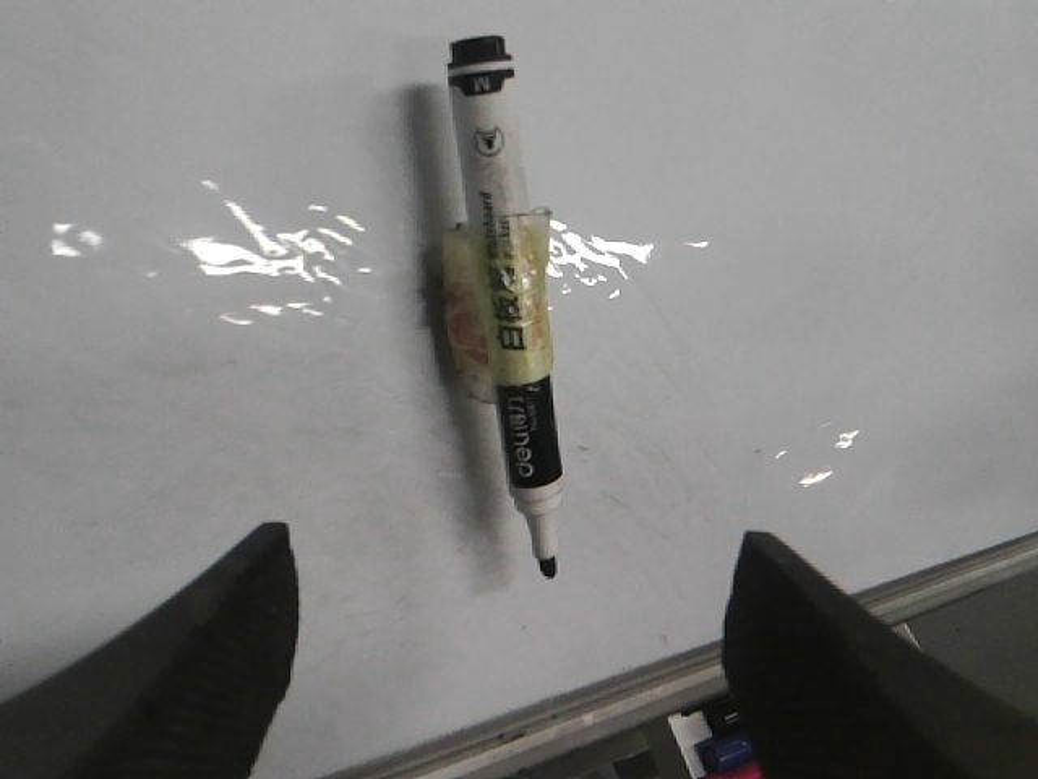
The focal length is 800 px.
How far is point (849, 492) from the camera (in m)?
0.32
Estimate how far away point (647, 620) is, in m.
0.28
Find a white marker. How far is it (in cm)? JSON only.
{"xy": [480, 77], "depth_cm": 17.0}
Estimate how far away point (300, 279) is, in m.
0.19
